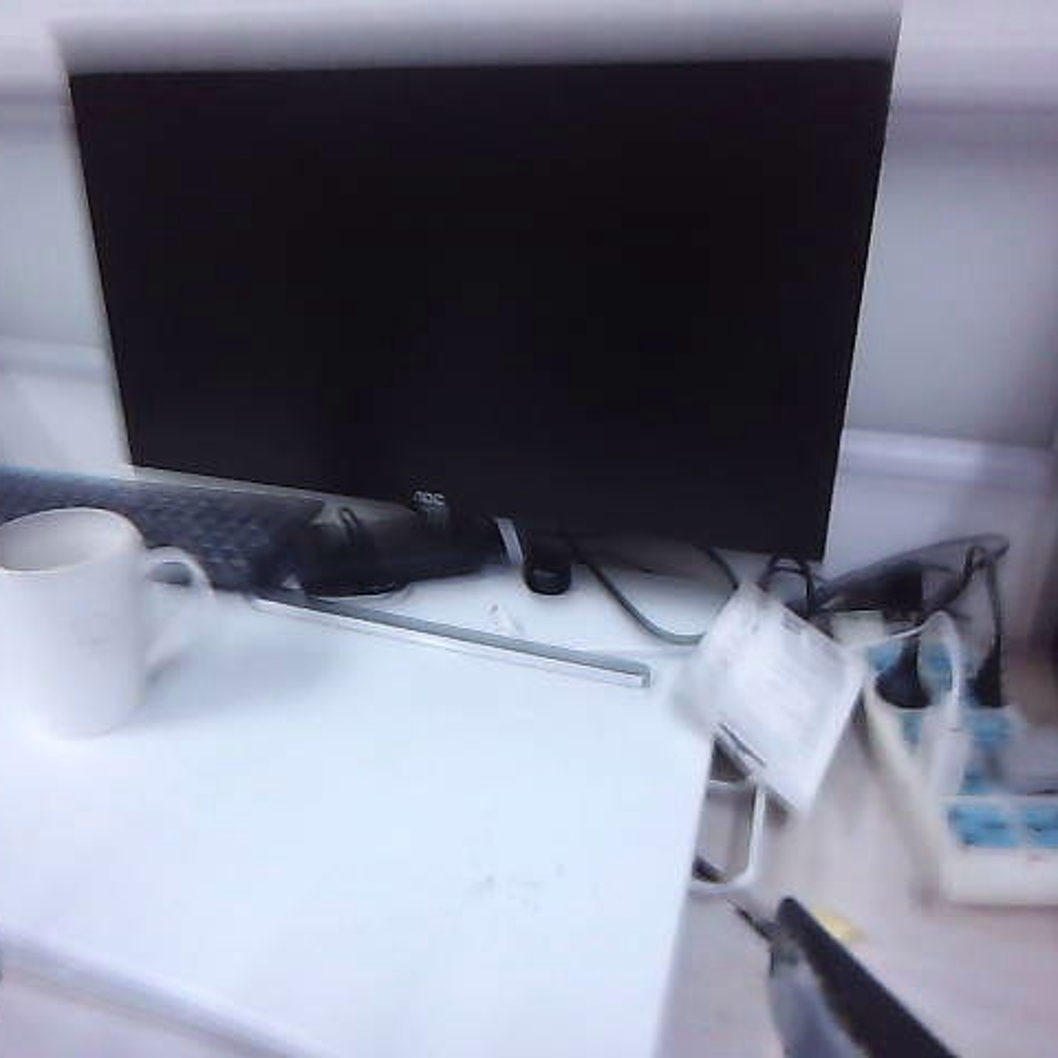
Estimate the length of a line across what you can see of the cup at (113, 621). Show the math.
Real size ≈ 12.7 cm
Opposite edges: (72, 508), (140, 696)
Size in the image = √((140 - 72)² + (696 - 508)²) = 200 px
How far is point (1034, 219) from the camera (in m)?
0.69
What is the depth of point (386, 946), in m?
0.48
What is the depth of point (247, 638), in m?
0.73
